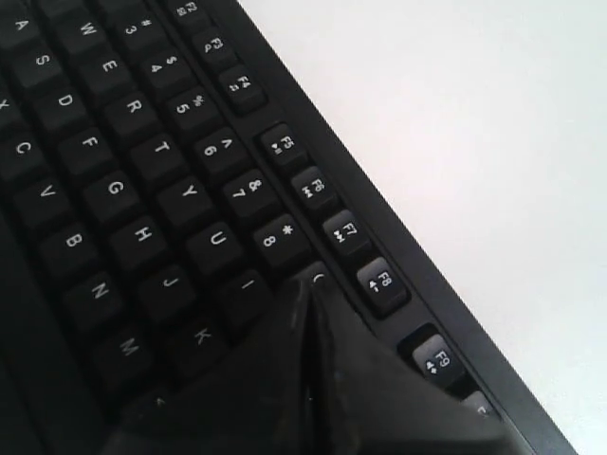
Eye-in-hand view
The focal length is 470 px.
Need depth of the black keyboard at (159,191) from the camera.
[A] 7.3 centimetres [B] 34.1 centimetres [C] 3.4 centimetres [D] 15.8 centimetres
D
